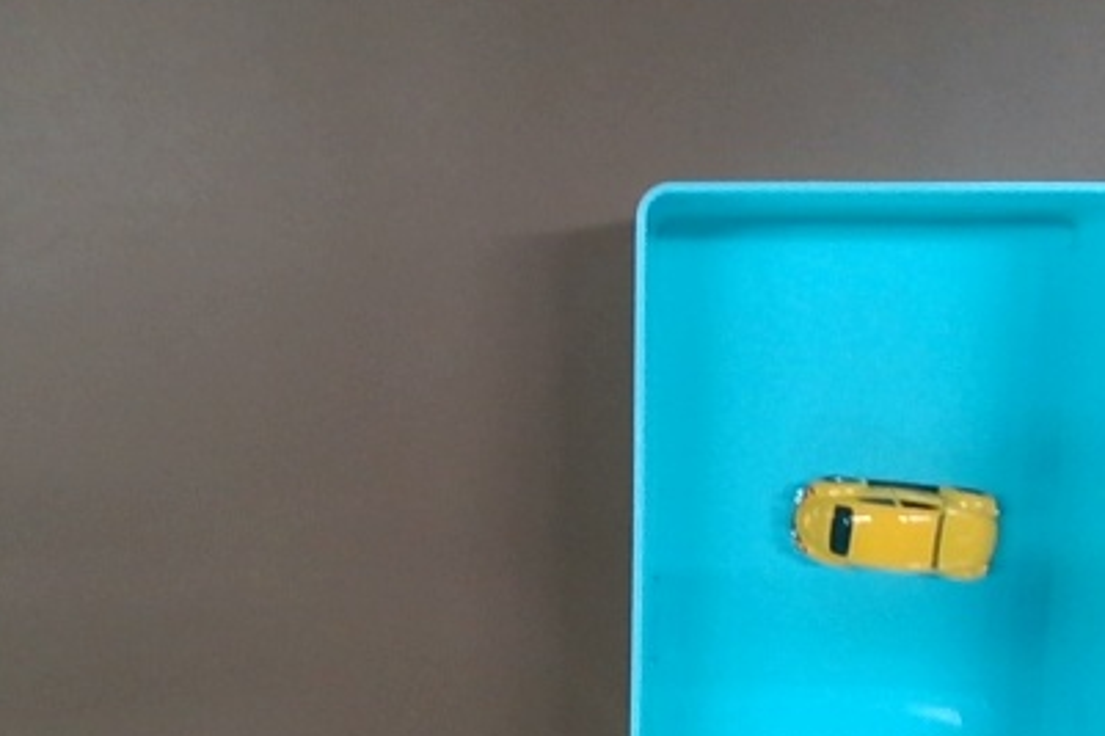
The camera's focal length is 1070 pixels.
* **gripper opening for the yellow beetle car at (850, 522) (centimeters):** 4.5
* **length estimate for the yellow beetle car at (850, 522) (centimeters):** 10.5
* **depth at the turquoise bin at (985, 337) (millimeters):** 565
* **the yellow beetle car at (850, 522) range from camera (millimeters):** 548
